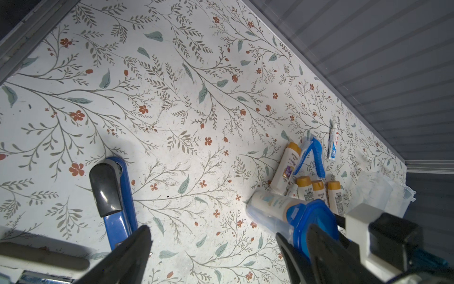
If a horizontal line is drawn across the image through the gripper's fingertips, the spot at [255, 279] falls below it.
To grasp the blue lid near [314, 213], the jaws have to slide right.
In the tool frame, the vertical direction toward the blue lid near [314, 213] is down.
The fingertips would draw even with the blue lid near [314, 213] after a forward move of 88 millimeters.
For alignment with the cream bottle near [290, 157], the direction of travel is right.
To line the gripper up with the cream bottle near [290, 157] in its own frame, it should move 153 millimeters to the right and 112 millimeters down.
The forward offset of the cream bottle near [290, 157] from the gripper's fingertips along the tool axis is 257 millimeters.
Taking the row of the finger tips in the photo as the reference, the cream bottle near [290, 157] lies above it.
